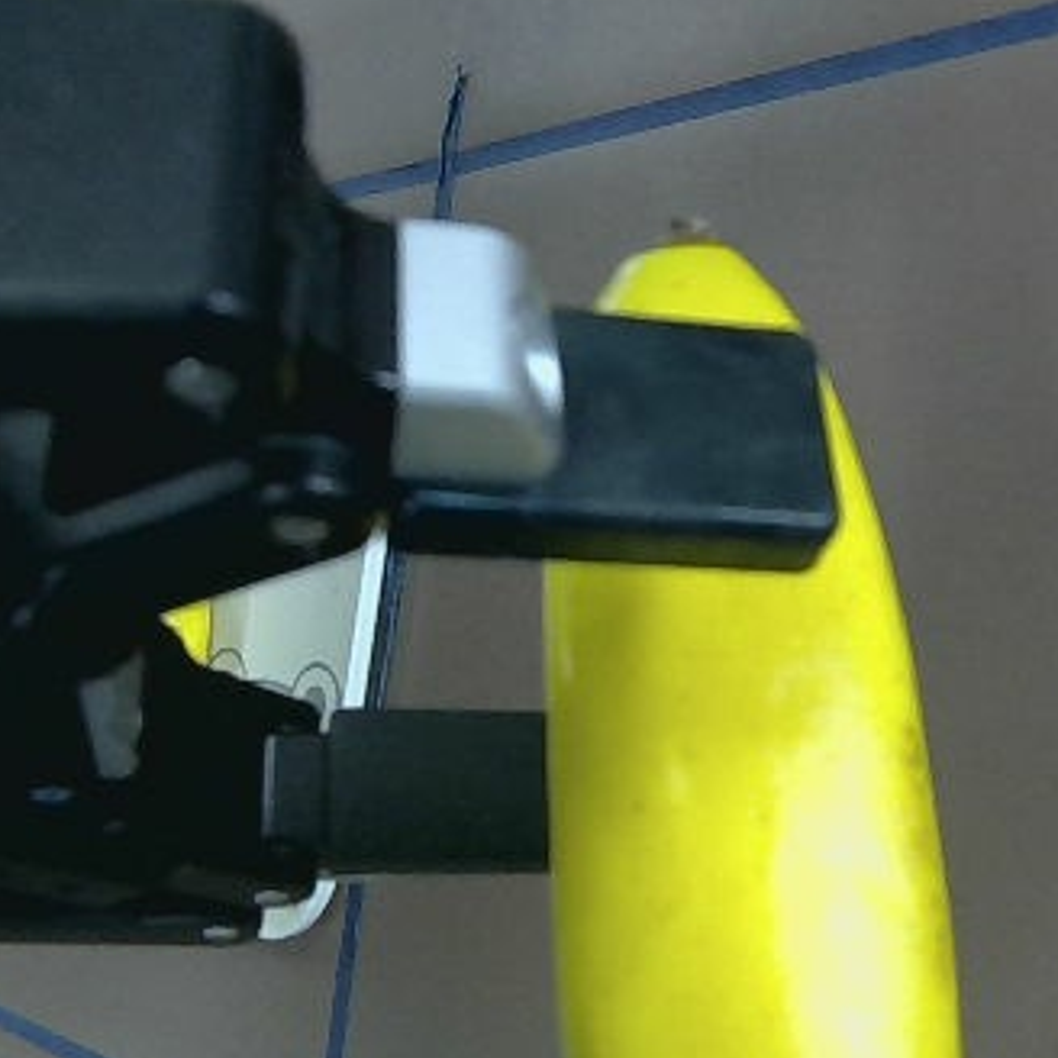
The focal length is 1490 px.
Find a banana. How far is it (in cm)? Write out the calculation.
Location: (749, 875)
Endpoints: (557, 903), (943, 869)
Apparent size = sqrt((943 - 557)^2 + (903 - 869)^2) = 387 px
Actual size: about 3.7 cm
Distance from the camera = focal length * actual size / apparent size = 1490 * 3.7 / 387 = 14.2 cm
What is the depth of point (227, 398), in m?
0.10
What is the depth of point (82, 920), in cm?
21.0
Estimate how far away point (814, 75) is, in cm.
47.8
